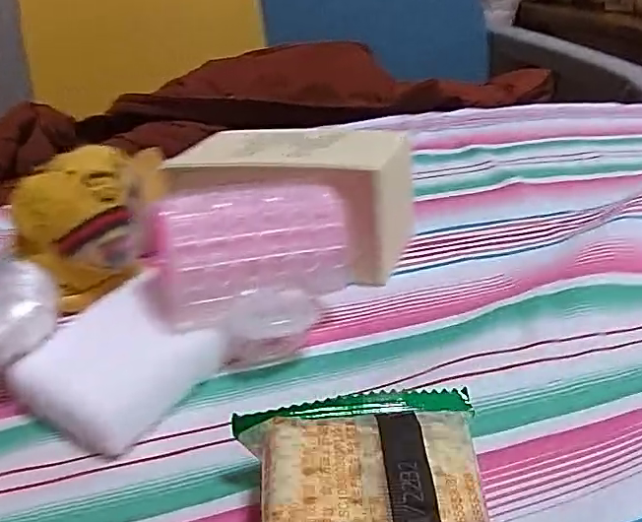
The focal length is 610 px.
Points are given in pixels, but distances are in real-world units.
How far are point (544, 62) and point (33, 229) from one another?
79.7 cm

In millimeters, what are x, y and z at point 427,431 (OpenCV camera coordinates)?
(24, 38, 130)

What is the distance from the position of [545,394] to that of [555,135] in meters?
0.277

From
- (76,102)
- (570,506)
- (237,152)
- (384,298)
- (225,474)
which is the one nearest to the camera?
(570,506)

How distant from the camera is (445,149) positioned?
38.3 centimetres

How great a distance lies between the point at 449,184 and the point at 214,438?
0.701 feet

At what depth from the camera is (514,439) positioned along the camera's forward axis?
15.8 cm

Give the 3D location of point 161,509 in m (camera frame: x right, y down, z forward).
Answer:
(-0.044, 0.065, 0.150)

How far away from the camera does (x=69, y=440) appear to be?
0.180 metres

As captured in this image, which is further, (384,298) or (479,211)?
(479,211)

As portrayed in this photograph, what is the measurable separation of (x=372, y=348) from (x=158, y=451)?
0.264 feet

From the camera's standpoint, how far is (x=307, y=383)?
193 millimetres

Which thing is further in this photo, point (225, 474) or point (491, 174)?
point (491, 174)

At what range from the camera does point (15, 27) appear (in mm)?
862

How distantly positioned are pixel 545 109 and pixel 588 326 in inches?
11.84

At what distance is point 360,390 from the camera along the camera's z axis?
18.5 cm

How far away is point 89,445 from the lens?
0.174 metres

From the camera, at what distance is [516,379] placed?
18.1 cm

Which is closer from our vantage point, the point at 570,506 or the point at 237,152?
the point at 570,506

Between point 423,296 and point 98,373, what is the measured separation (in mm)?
124

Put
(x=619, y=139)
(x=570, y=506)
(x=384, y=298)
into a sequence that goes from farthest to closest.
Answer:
(x=619, y=139)
(x=384, y=298)
(x=570, y=506)

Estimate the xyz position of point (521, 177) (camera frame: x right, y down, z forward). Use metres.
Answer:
(0.112, -0.051, 0.333)

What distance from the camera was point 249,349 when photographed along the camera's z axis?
0.649 feet
